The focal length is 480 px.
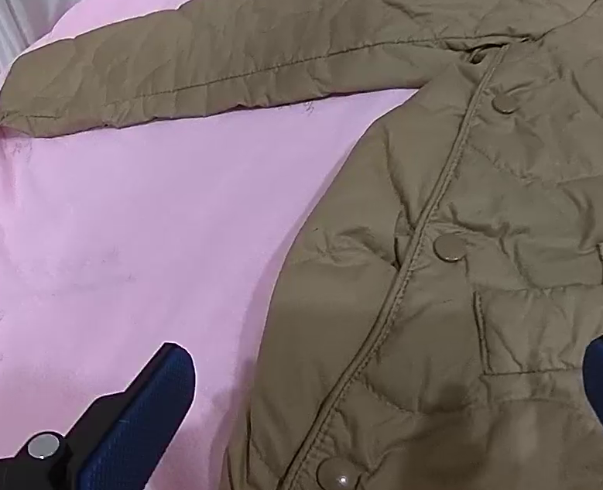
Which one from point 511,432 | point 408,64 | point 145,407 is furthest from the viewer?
point 408,64

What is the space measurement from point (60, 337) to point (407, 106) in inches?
8.31

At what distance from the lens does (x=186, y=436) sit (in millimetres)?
179

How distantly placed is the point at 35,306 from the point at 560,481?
25.3 centimetres

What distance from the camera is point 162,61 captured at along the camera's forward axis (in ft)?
1.060

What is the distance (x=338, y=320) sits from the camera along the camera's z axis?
165 millimetres

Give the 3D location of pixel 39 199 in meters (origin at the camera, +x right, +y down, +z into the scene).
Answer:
(-0.174, -0.025, 0.278)

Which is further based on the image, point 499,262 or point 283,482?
point 499,262

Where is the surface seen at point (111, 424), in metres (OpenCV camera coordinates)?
(-0.037, 0.034, 0.082)

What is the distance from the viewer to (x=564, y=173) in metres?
0.188

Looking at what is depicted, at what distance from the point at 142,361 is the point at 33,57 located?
12.54 inches

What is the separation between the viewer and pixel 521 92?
0.219 m

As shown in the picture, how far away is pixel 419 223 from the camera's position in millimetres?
185

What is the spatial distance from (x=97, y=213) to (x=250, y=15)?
18.3 centimetres

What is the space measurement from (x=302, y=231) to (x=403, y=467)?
3.77 inches

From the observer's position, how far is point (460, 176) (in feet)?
0.642

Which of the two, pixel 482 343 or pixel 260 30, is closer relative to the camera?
pixel 482 343

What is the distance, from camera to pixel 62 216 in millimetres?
265

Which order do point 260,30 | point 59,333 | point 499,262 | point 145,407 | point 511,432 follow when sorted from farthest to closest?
point 260,30, point 59,333, point 499,262, point 511,432, point 145,407

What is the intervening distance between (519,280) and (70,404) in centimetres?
20.3

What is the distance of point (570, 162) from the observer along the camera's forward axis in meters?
0.191

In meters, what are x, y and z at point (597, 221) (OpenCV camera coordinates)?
(0.124, -0.008, 0.173)

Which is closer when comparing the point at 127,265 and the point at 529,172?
the point at 529,172
